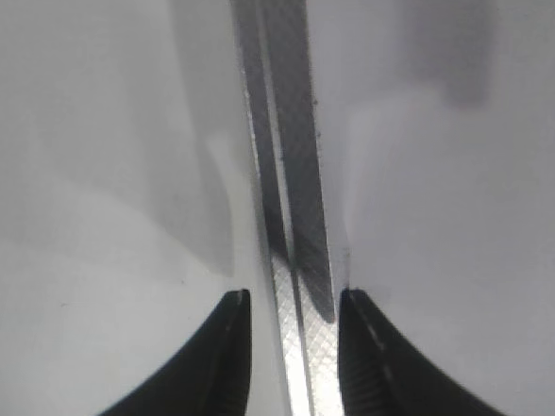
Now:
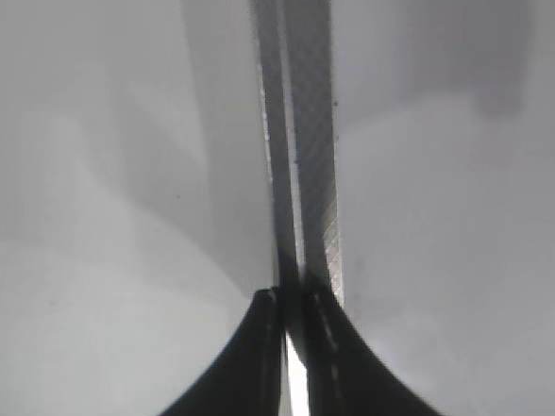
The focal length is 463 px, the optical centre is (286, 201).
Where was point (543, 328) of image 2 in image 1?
[523, 320]
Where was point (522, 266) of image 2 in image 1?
[499, 261]
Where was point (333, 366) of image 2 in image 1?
on the gripper
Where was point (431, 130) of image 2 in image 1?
[408, 140]
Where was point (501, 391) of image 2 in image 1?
[489, 381]
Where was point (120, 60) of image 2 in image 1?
[134, 87]
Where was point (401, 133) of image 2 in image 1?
[382, 143]
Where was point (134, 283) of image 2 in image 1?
[147, 287]
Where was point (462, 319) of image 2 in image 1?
[447, 312]
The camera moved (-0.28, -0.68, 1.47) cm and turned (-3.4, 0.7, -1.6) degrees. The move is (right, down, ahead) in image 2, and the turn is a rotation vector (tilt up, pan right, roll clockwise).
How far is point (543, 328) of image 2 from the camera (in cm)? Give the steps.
Match in image 1: (523, 320)
Lens distortion: small
Corrected for the turn = (523, 320) rotated by (3.4, -0.7, 1.6) degrees = (510, 297)
Disparity in x = 510 − 543 = -33 px
Pixels from centre = 510 − 286 = 224 px
Depth = (focal length × move right − pixels from centre × move ahead) ÷ disparity = (463 × (-0.28) − 224 × 1.47) ÷ (-33) = (-129.64 − 329.28) ÷ (-33) = -458.92 ÷ (-33) = 13.9 cm
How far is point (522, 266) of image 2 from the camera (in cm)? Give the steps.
Match in image 1: (499, 261)
Lens distortion: small
Corrected for the turn = (499, 261) rotated by (3.4, -0.7, 1.6) degrees = (490, 239)
Disparity in x = 490 − 522 = -32 px
Pixels from centre = 490 − 286 = 204 px
Depth = (focal length × move right − pixels from centre × move ahead) ÷ disparity = (463 × (-0.28) − 204 × 1.47) ÷ (-32) = (-129.64 − 299.88) ÷ (-32) = -429.52 ÷ (-32) = 13.4 cm
